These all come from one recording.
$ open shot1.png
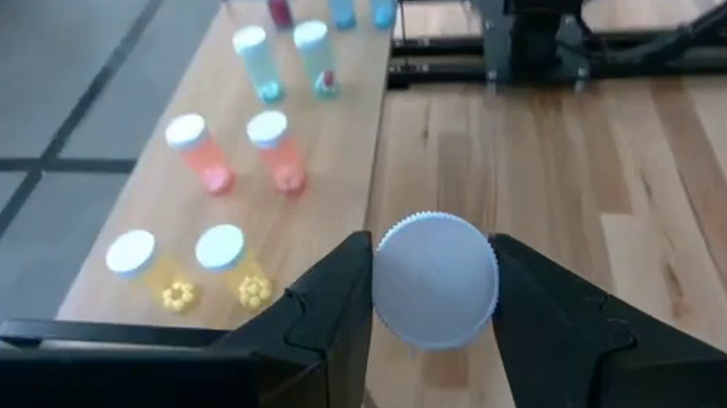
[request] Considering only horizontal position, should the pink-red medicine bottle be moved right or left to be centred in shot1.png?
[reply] Right.
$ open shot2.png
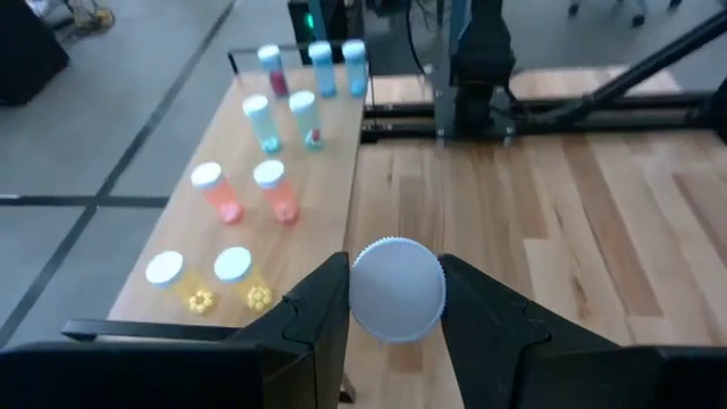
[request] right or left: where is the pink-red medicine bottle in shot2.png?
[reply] Left.
